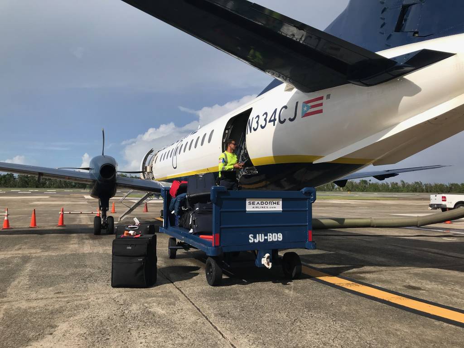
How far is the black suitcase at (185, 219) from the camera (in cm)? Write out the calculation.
Opposite edges: (187, 210), (186, 229)
Actual size ≈ 37.5 cm
Size in the image = √((187 - 186)² + (229 - 210)²) = 19 px
Focal length ≈ 340 px
Depth = focal length × actual size / size in the image = 340 × 37.5 / 19 = 671.1 cm
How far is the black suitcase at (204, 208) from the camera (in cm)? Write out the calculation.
Opposite edges: (195, 208), (212, 207)
Actual size ≈ 29.4 cm
Size in the image = √((212 - 195)² + (208 - 207)²) = 17 px
Depth = focal length × actual size / size in the image = 340 × 29.4 / 17 = 588.0 cm
